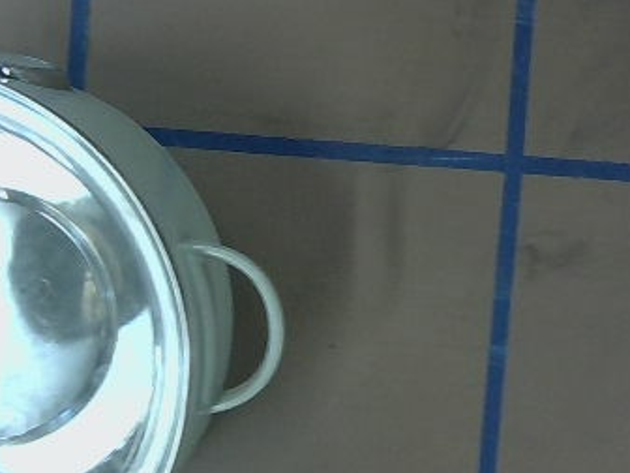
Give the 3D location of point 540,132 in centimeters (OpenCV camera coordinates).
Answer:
(12.4, -5.7, 47.1)

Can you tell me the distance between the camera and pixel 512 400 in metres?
0.486

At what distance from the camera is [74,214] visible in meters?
0.427

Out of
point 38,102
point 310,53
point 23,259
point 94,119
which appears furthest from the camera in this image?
point 310,53

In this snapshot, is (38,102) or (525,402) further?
(525,402)

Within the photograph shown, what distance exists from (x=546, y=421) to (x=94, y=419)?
245mm

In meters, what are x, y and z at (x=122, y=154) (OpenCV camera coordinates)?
(-0.081, -0.035, 0.366)

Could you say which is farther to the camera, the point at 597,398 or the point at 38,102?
the point at 597,398

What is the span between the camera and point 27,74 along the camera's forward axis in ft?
1.234

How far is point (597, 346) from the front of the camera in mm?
482

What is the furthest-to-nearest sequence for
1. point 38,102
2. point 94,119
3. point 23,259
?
point 23,259 > point 94,119 > point 38,102

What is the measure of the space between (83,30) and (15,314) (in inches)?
6.16

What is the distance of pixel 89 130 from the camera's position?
1.171 feet

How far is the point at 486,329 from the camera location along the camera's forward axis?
18.99 inches

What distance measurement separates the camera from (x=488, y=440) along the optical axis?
1.602ft

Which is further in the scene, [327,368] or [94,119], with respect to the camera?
[327,368]

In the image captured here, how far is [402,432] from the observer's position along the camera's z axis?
48.9 cm

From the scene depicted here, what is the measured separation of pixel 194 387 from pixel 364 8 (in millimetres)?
227

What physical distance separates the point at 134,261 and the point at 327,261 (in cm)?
14.0

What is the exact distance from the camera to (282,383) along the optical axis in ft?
1.601

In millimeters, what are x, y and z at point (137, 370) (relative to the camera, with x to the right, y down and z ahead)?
(-79, 60, 389)

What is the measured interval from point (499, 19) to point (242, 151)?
0.157 m

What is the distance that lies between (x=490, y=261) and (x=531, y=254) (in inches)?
0.91
